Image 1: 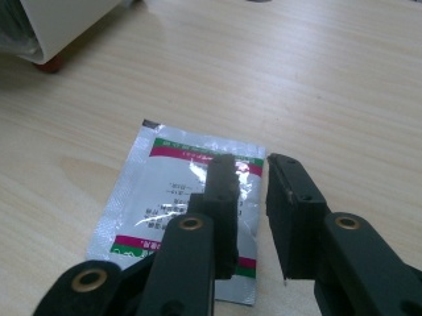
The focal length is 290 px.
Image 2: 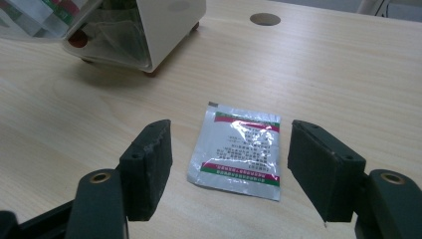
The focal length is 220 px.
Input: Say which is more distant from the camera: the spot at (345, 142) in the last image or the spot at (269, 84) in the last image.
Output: Of the two, the spot at (345, 142) in the last image and the spot at (269, 84) in the last image, the farther is the spot at (269, 84) in the last image.
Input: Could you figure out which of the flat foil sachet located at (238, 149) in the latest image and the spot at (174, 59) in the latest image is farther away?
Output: Comparing how far the flat foil sachet located at (238, 149) in the latest image and the spot at (174, 59) in the latest image are from the camera, the farther is the spot at (174, 59) in the latest image.
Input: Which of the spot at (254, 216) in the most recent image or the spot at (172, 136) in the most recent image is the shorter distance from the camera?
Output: In the depth comparison of the spot at (254, 216) in the most recent image and the spot at (172, 136) in the most recent image, the closer one is the spot at (254, 216) in the most recent image.
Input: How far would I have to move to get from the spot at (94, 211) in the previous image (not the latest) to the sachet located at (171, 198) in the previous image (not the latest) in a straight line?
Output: The vector from the spot at (94, 211) in the previous image (not the latest) to the sachet located at (171, 198) in the previous image (not the latest) has a length of 3.7 cm.
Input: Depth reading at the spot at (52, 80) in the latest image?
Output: Relative to the camera, the spot at (52, 80) in the latest image sits at a depth of 24.8 cm.
